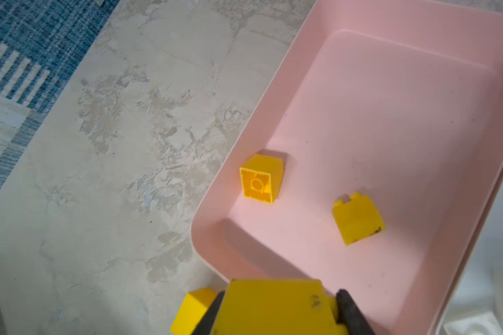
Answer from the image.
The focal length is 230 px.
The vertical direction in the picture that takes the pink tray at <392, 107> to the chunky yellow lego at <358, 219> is down.
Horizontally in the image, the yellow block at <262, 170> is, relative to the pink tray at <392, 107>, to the left.
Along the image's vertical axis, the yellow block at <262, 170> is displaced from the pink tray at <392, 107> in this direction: down.
